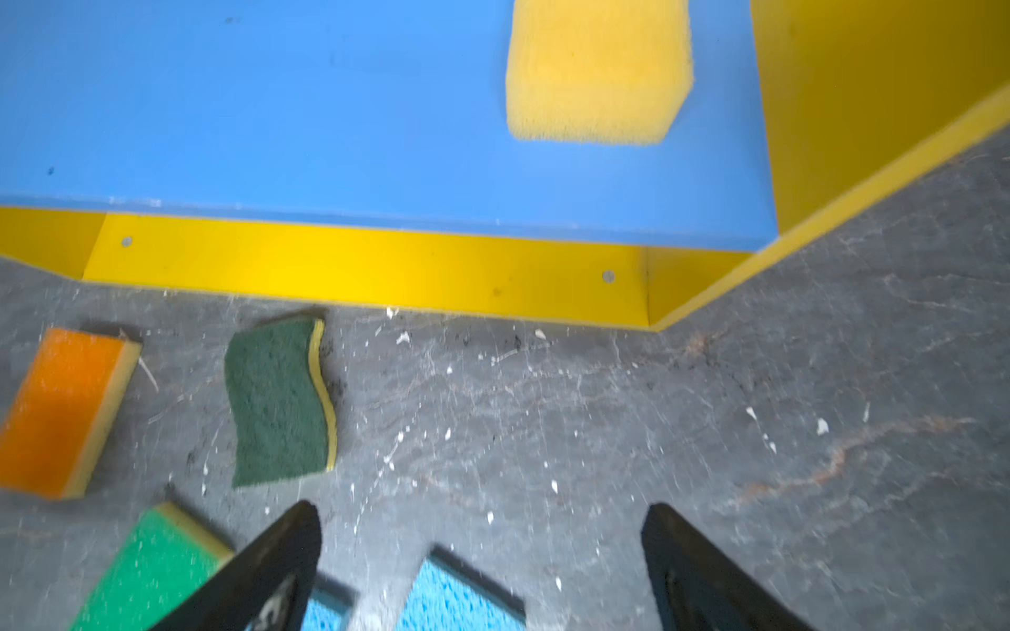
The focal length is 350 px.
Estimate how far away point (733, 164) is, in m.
0.151
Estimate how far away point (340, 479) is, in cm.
26.6
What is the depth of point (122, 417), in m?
0.290
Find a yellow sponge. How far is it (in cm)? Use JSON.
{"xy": [601, 75], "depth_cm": 13.7}
